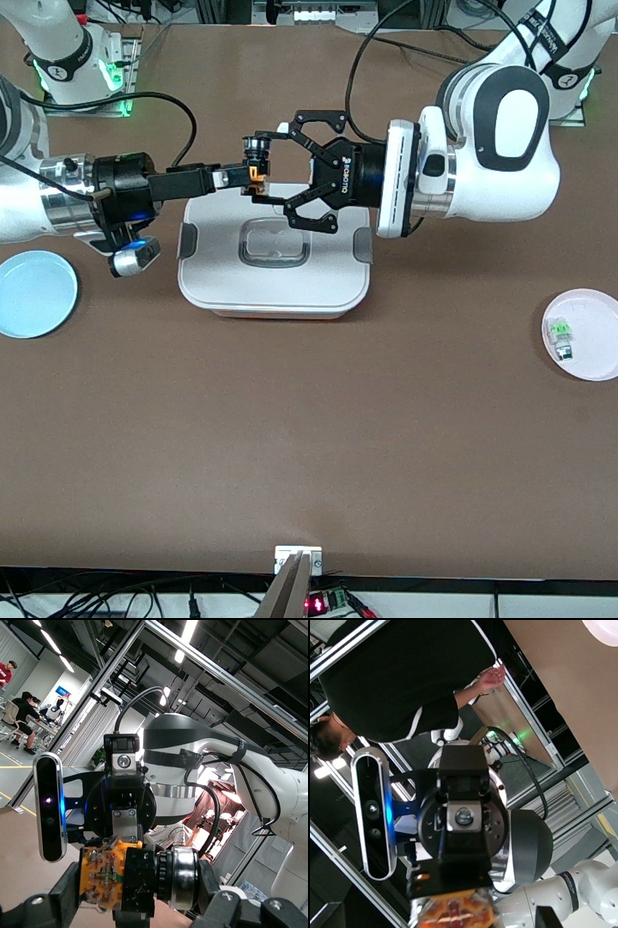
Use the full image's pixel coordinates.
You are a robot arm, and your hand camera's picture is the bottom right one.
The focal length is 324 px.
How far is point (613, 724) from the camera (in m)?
0.99
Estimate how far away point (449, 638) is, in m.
1.30
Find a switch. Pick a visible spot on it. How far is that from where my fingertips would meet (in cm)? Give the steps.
Where the fingertips would meet: pixel (442, 912), depth ~ 16.4 cm
Switch: pixel (454, 922), depth ~ 19.7 cm
Forward = object depth - fingertip depth = 19.7 - 16.4 = 3.3 cm
Right of the fingertips ~ 0.5 cm
Down from the fingertips ~ 1.8 cm
Distance = sqrt(forward**2 + right**2 + down**2) = sqrt(3.3**2 + 0.5**2 + 1.8**2) = 3.8 cm
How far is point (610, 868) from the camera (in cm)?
72.4
